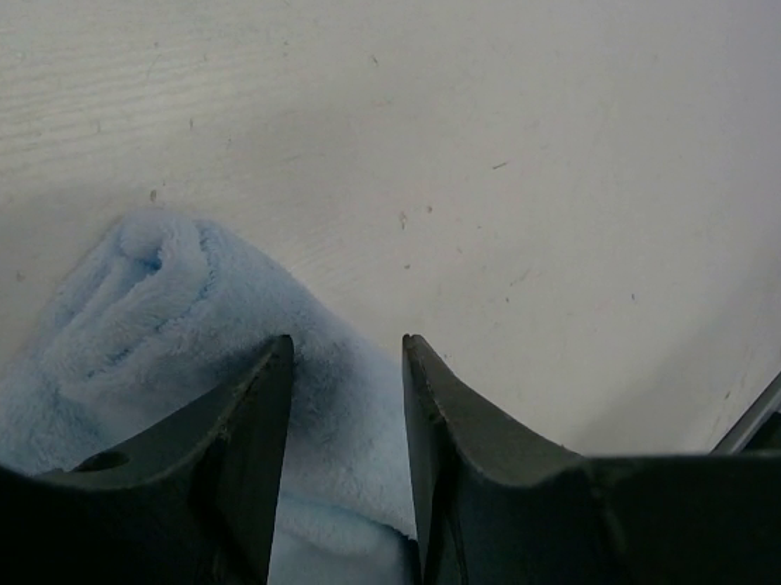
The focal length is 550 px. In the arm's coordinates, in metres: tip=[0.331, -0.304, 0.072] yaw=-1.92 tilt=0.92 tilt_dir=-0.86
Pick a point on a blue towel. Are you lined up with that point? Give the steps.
Blue towel: at (142, 331)
Spot straight below the gripper: (339, 338)
Error right in the picture ≈ -0.050 m
Error up in the picture ≈ 0.007 m
Picture right, in the arm's axes = (cos(yaw), sin(yaw)) = (cos(-1.92), sin(-1.92)) = (-0.342, -0.940)
Picture up, in the arm's axes = (-sin(yaw), cos(yaw)) = (0.940, -0.342)
Move = error right · picture right + error up · picture up = -0.050 · (-0.342, -0.940) + 0.007 · (0.940, -0.342) = (0.024, 0.045) m
New position = tip + move = (0.331, -0.304) + (0.024, 0.045) = (0.355, -0.259) m
Distance to move = √(0.024² + 0.045²) = 0.051 m
Lined up (within 0.02 m)? 0.051 ≥ 0.02, so no
